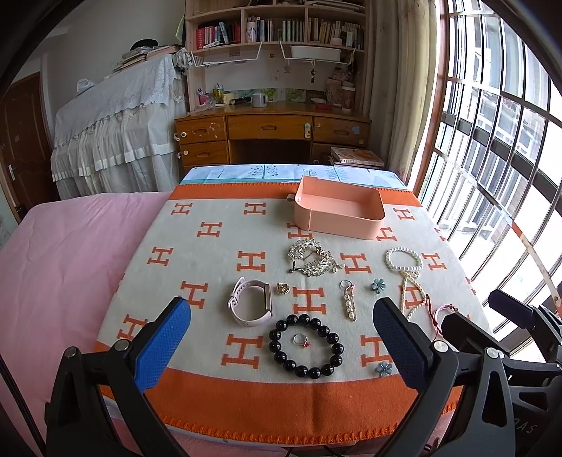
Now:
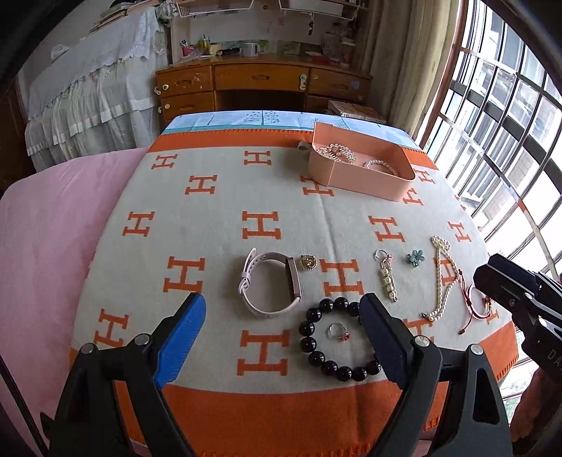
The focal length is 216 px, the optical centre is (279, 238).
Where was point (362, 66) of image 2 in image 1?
[362, 109]
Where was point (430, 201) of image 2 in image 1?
[407, 236]
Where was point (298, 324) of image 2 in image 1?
[268, 331]
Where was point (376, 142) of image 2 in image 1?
[357, 189]
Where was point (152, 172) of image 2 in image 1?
[172, 216]
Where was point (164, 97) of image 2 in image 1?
[182, 144]
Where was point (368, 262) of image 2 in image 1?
[334, 290]
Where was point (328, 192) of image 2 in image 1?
[308, 236]
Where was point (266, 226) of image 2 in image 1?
[255, 262]
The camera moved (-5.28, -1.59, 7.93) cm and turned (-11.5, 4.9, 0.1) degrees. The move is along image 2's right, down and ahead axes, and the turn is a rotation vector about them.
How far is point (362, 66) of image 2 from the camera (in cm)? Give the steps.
In image 1: (362, 109)
Lens distortion: too large to triangulate
Estimated depth: about 92.5 cm
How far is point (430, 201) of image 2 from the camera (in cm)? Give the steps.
In image 1: (407, 236)
Lens distortion: too large to triangulate
Estimated depth: about 32.4 cm
